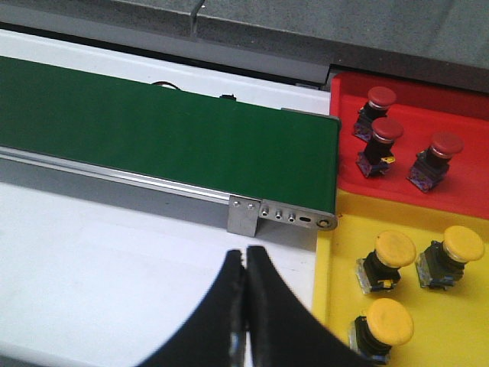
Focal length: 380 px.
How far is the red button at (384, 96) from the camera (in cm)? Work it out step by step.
Real size ≈ 3.6 cm
Endpoints: (368, 91), (395, 100)
Size in pixels = √((395 − 368)² + (100 − 91)²) = 28 px
Depth = focal length × real size ÷ size in pixels = 380 × 3.6 ÷ 28 = 48.9 cm
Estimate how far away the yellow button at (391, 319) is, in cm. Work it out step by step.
Real size ≈ 3.6 cm
Endpoints: (374, 337), (404, 307)
Size in pixels = √((404 − 374)² + (337 − 307)²) = 42 px
Depth = focal length × real size ÷ size in pixels = 380 × 3.6 ÷ 42 = 32.6 cm
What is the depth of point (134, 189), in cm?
47.3
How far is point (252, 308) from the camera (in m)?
0.090
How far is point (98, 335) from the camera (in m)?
0.358
